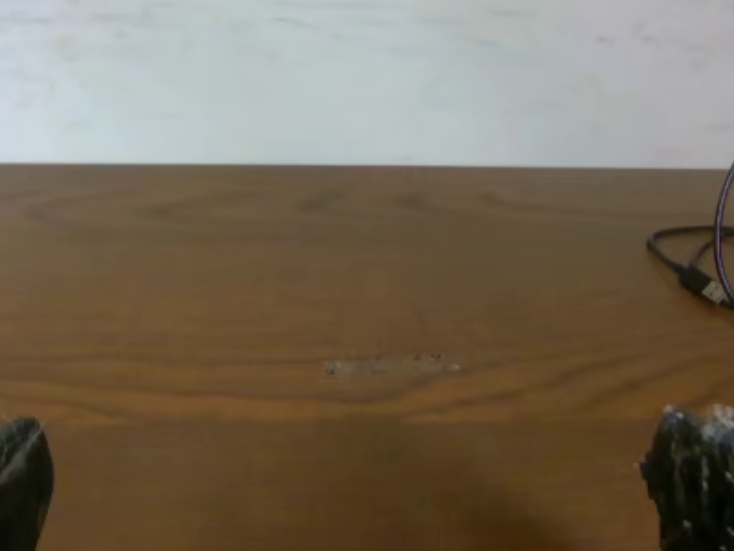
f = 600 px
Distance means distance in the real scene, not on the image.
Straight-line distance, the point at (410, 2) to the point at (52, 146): 377 mm.
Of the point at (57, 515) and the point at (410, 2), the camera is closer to the point at (57, 515).
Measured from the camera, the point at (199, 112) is 573 mm away.
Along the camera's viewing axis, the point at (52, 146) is 578 mm out.
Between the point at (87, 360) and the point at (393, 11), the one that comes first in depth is the point at (87, 360).
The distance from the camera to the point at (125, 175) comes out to 572 mm.
